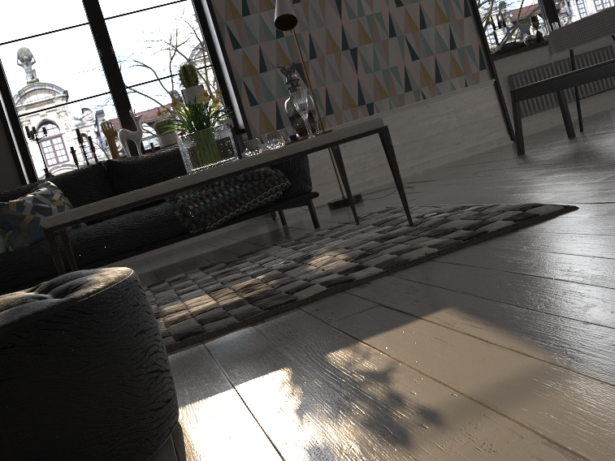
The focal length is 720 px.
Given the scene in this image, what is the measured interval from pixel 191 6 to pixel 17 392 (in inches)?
1473

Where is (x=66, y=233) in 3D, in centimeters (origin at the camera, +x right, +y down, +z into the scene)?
(-114, 1, 337)

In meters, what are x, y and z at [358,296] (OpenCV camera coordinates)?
(0.15, 0.20, 2.17)

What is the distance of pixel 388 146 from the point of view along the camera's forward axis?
3.05 m

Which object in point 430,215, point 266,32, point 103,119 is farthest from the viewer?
point 103,119

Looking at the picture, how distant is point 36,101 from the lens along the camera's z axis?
34.3 metres

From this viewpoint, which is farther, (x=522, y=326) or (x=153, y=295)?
(x=153, y=295)

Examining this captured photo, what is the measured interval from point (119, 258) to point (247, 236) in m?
1.28

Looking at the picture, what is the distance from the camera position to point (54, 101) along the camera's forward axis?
34554mm

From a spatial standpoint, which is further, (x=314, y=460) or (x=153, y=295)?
(x=153, y=295)

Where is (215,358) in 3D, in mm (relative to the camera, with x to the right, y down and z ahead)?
(-246, 342, 1943)

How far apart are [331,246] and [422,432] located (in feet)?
7.02

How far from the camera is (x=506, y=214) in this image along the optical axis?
8.65 ft

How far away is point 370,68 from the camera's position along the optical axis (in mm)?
6144

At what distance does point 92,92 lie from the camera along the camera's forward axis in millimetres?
34992

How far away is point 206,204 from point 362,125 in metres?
1.34

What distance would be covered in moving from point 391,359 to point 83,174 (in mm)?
3454

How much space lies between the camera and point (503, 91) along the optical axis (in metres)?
6.80

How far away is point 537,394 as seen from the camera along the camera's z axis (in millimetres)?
1132

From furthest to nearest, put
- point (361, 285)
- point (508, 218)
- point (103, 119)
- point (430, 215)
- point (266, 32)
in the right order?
point (103, 119) > point (266, 32) > point (430, 215) > point (508, 218) > point (361, 285)

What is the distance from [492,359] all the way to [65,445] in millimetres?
751

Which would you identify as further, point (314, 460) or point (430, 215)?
point (430, 215)

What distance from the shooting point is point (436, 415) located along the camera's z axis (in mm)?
1165
